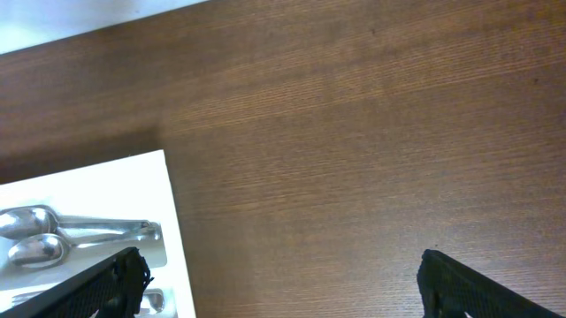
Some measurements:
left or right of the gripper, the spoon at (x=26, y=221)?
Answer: Left, as far as I can tell.
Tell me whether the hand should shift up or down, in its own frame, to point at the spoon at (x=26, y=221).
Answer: Shift down.
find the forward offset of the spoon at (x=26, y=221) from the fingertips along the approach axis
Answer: Still 20cm.
